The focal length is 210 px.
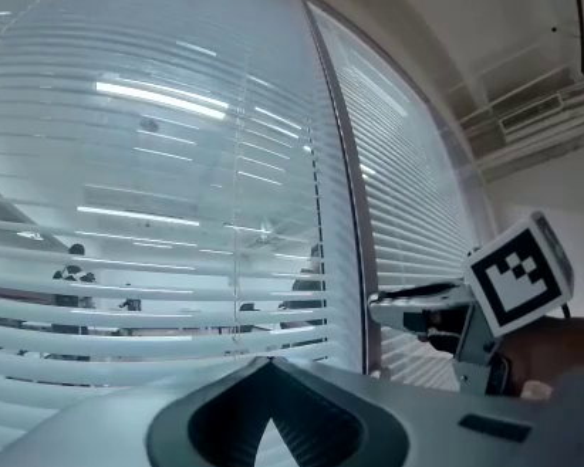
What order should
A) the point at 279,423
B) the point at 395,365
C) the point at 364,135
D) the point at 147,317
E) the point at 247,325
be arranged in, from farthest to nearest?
the point at 364,135, the point at 395,365, the point at 247,325, the point at 147,317, the point at 279,423

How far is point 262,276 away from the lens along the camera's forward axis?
0.21 m

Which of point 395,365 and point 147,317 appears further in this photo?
point 395,365

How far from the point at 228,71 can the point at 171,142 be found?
158 mm

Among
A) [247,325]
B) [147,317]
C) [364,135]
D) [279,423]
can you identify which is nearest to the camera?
[279,423]

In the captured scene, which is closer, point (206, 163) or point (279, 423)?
point (279, 423)

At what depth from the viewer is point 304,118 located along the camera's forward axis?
0.32 meters

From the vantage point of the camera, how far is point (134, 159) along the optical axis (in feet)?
0.55

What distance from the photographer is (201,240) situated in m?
0.19

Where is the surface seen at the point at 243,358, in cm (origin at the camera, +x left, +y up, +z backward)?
(4.3, -11.4, -17.2)

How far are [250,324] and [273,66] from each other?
0.40m

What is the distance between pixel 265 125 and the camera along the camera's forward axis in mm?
270

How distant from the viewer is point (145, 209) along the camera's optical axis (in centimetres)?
16.4

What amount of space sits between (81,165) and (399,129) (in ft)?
2.39

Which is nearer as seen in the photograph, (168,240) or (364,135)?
(168,240)

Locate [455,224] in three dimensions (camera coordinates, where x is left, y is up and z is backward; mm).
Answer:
(-597, 44, -700)

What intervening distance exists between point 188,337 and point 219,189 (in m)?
0.14

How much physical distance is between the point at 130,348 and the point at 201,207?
0.455ft

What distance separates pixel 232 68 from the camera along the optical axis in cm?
26.7

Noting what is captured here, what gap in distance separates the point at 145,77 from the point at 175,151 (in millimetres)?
111

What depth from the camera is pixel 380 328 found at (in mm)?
268

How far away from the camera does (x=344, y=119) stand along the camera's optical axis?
0.37 m

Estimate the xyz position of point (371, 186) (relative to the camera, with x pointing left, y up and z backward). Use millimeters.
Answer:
(-140, 84, -371)
